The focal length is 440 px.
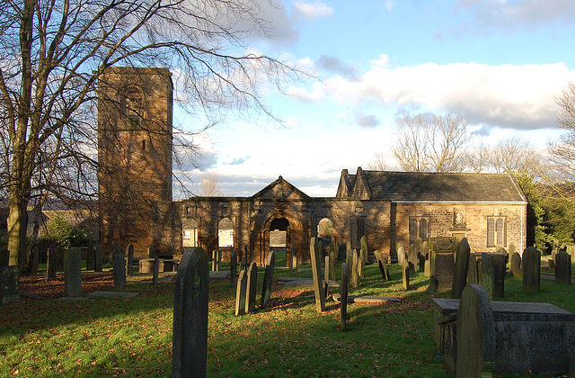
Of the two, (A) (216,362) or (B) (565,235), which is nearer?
(A) (216,362)

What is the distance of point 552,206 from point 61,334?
3205 centimetres

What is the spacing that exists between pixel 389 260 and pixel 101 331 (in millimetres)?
19749

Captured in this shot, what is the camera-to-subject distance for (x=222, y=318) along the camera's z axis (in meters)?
9.57

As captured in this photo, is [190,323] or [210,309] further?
[210,309]

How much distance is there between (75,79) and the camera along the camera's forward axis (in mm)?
11594

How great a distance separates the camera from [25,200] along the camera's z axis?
39.7ft

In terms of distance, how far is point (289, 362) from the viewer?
649 cm

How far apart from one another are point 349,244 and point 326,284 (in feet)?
29.0

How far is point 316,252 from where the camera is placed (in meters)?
10.4

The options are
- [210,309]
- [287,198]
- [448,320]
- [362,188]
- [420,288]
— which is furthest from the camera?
[362,188]

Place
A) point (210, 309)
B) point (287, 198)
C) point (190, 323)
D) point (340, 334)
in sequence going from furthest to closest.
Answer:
point (287, 198), point (210, 309), point (340, 334), point (190, 323)

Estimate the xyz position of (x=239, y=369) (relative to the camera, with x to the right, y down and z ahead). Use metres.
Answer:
(-0.68, 2.55, 6.19)

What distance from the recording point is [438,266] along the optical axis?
1313 centimetres

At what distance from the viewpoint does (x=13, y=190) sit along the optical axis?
35.4 ft

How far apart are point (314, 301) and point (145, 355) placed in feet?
18.9

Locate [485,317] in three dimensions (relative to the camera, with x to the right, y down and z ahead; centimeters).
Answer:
(167, 108, 368)

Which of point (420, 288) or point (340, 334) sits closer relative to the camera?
point (340, 334)

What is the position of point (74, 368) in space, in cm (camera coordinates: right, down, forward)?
(-307, 258, 629)

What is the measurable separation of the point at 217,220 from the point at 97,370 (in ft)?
66.1

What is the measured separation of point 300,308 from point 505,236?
24.5 m

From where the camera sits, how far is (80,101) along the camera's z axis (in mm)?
11898

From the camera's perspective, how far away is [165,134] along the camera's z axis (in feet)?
40.3
